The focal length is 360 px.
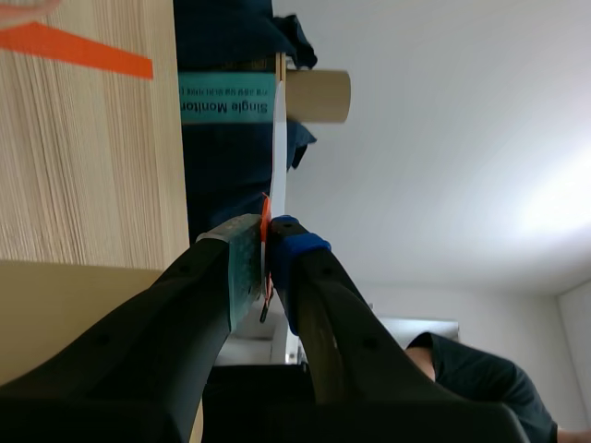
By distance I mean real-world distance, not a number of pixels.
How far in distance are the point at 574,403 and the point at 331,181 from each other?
6.551 feet

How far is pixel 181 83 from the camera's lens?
0.48 m

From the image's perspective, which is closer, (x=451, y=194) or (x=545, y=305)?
(x=451, y=194)

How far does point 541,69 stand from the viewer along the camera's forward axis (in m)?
0.94

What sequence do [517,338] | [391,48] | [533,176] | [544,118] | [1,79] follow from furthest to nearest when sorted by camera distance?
[517,338]
[533,176]
[544,118]
[391,48]
[1,79]

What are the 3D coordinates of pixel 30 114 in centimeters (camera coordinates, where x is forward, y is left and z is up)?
(21.5, 16.3, 6.3)

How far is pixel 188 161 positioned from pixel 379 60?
690 millimetres

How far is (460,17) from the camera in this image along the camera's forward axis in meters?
0.85

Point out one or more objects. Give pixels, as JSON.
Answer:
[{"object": "white disc paddle", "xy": [278, 139]}]

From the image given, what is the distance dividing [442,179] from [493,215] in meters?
0.38

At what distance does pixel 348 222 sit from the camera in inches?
68.87

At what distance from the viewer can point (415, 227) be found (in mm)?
1728

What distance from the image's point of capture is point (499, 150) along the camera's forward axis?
121.8 cm

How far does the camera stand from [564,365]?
215.0 cm

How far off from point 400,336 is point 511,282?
77.2 centimetres

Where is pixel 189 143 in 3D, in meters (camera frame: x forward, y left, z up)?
(0.478, 0.148, 0.101)

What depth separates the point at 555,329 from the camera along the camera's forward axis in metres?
2.24

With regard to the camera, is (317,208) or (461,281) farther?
(461,281)
